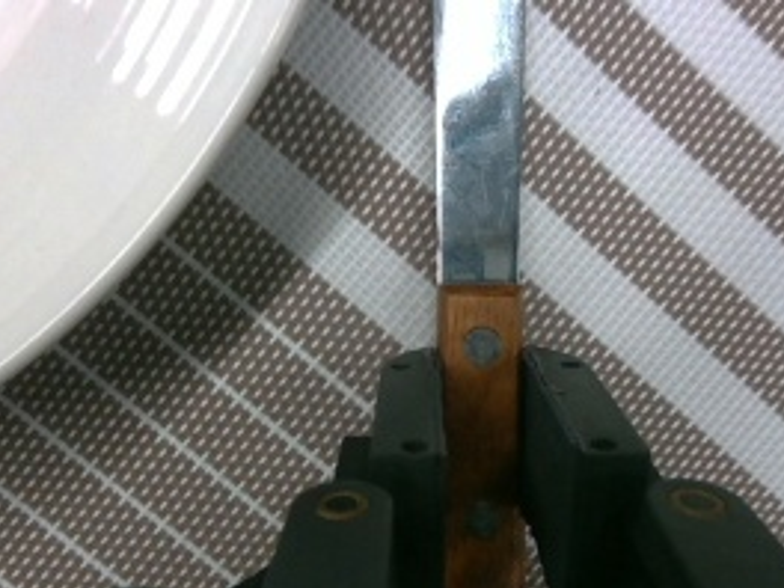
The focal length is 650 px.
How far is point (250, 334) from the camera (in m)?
0.114
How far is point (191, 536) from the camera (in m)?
0.118
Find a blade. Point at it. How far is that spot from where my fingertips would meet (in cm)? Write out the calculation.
Where the fingertips would meet: pixel (483, 399), depth ≈ 11.4 cm
Blade: pixel (464, 215), depth ≈ 9.3 cm
Ahead = object depth − fingertip depth = 9.3 − 11.4 = -2.1 cm
Right of the fingertips ≈ -0.4 cm
Down from the fingertips ≈ -2.8 cm
Total distance = √(ahead² + right² + down²) = √((-2.1)² + (-0.4)² + (-2.8)²) = 3.5 cm
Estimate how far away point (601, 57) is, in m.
0.107
